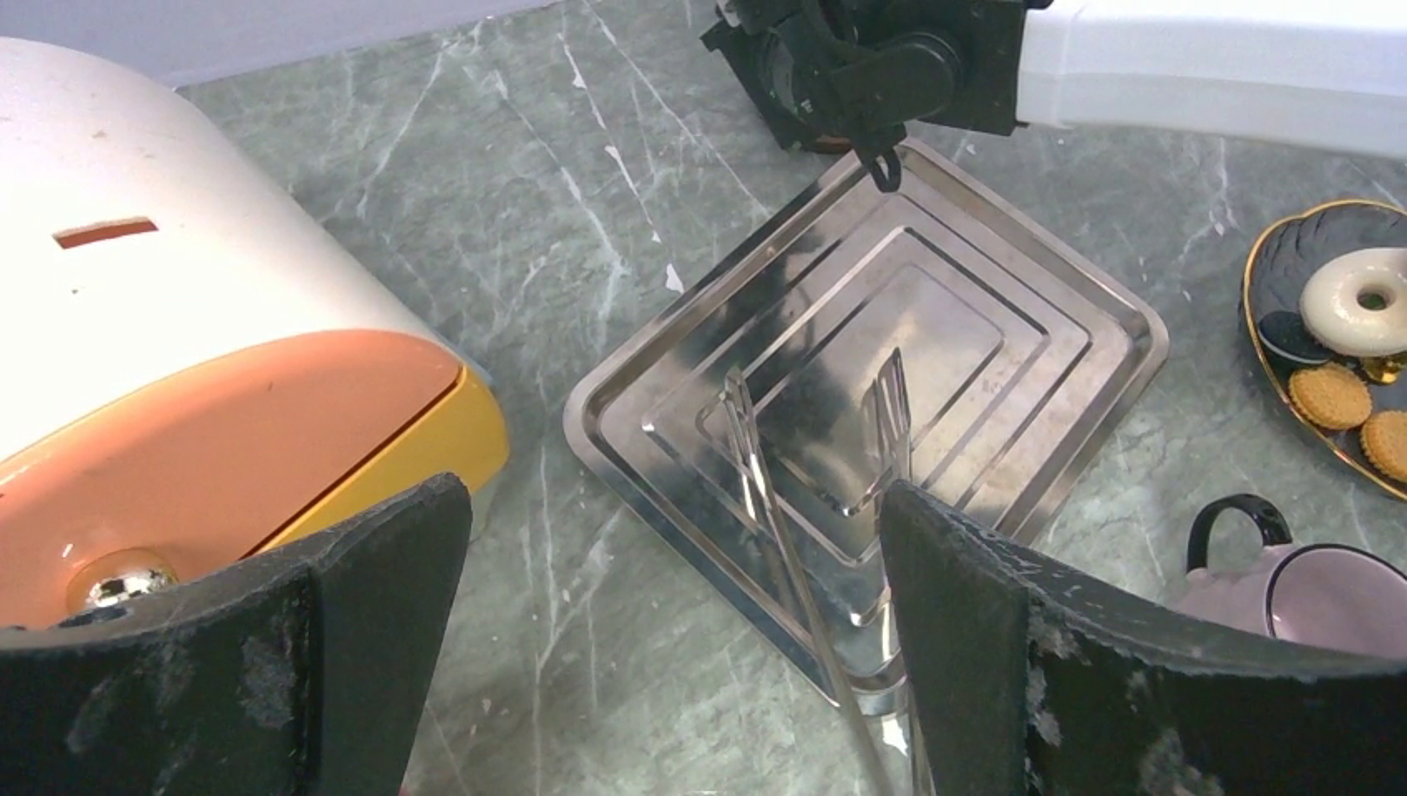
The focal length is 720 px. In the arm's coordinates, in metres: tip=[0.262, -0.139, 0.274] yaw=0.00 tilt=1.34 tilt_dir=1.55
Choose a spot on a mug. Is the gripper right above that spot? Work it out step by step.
Mug: at (1316, 596)
Spot straight below the gripper: (652, 648)
Error right in the image ≈ 0.336 m
Error up in the image ≈ 0.023 m
Image right, in the arm's axes = (cos(yaw), sin(yaw)) = (cos(0.00), sin(0.00)) = (1.000, 0.000)
Image up, in the arm's axes = (-sin(yaw), cos(yaw)) = (0.000, 1.000)
Move = error right * image right + error up * image up = 0.336 * (1.000, 0.000) + 0.023 * (0.000, 1.000) = (0.336, 0.023) m
Target = tip + move = (0.262, -0.139) + (0.336, 0.023) = (0.598, -0.116) m
Distance to move = sqrt(0.336^2 + 0.023^2) = 0.337 m
Lined up (within 0.02 m)? 0.337 >= 0.02, so no
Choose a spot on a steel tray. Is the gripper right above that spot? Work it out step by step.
Steel tray: at (916, 272)
Spot straight below the gripper: (652, 648)
Error right in the image ≈ 0.173 m
Error up in the image ≈ 0.252 m
Image right, in the arm's axes = (cos(yaw), sin(yaw)) = (cos(0.00), sin(0.00)) = (1.000, 0.000)
Image up, in the arm's axes = (-sin(yaw), cos(yaw)) = (0.000, 1.000)
Move = error right * image right + error up * image up = 0.173 * (1.000, 0.000) + 0.252 * (0.000, 1.000) = (0.173, 0.252) m
Target = tip + move = (0.262, -0.139) + (0.173, 0.252) = (0.435, 0.113) m
Distance to move = sqrt(0.173^2 + 0.252^2) = 0.306 m
Lined up (within 0.02 m)? 0.306 >= 0.02, so no
